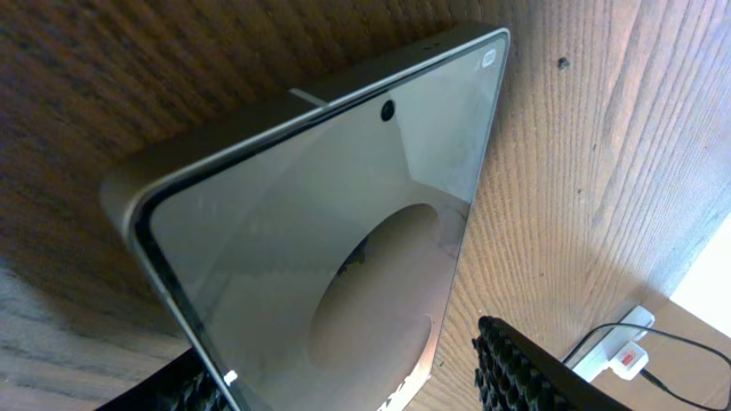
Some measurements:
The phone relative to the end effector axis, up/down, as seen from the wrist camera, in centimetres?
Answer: 4.4 cm up
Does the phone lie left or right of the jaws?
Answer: Left
